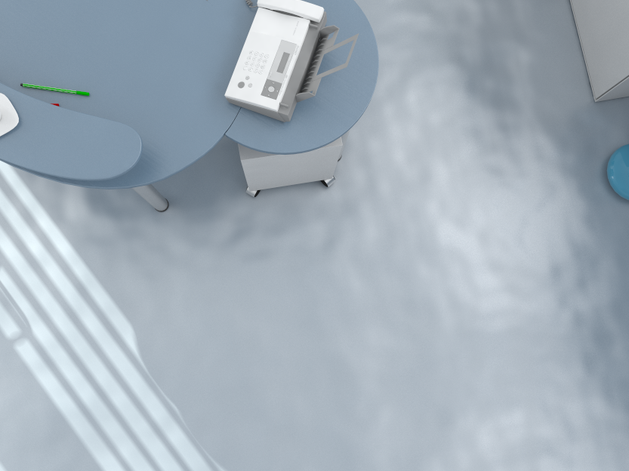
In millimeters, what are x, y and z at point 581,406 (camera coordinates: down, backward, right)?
(727, -2805, 1132)

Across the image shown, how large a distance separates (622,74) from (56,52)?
85.3 inches

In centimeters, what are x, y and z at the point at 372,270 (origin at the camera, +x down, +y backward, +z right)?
(15, -284, 25)

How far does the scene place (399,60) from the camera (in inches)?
117

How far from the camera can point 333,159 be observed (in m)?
2.48

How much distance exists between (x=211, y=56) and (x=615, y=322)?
202 centimetres

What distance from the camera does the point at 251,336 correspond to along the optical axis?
279 centimetres

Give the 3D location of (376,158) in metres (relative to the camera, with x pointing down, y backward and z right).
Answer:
(-0.33, -2.91, 0.27)

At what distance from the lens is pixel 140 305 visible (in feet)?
9.15

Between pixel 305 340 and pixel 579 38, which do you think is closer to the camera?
pixel 305 340

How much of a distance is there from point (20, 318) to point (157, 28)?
136cm

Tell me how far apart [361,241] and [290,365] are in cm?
60

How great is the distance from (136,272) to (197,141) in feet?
2.97

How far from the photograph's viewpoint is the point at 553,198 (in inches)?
115

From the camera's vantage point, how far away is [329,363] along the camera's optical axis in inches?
110

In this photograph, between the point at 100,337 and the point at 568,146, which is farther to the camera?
the point at 568,146

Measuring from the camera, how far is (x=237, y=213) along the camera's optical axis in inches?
112

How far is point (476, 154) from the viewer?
2931 mm

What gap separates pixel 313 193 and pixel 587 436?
1551 mm

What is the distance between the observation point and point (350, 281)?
284 cm
